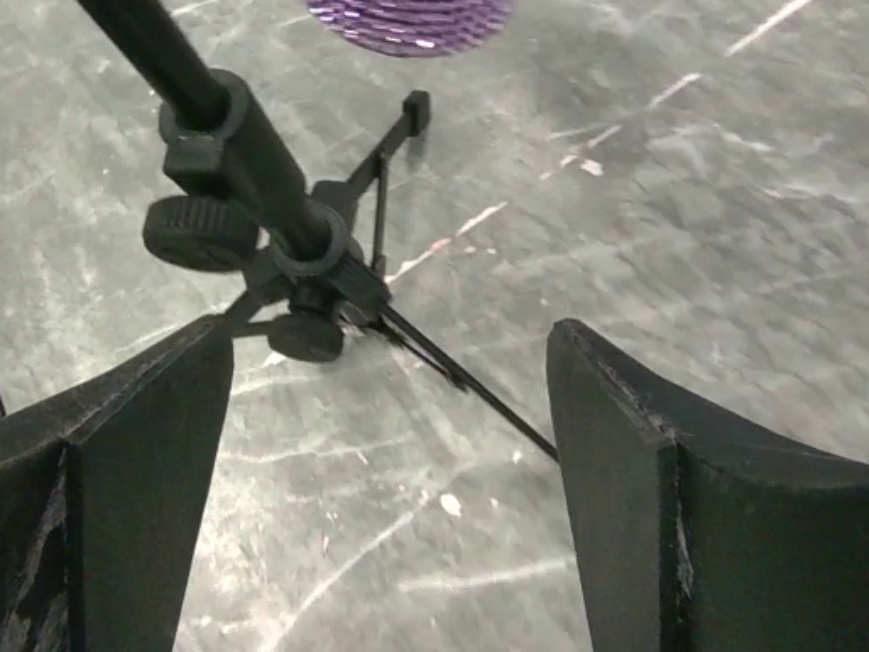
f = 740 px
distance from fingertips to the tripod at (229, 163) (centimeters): 4.7
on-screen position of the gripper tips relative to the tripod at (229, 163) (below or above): below
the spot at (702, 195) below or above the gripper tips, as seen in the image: above
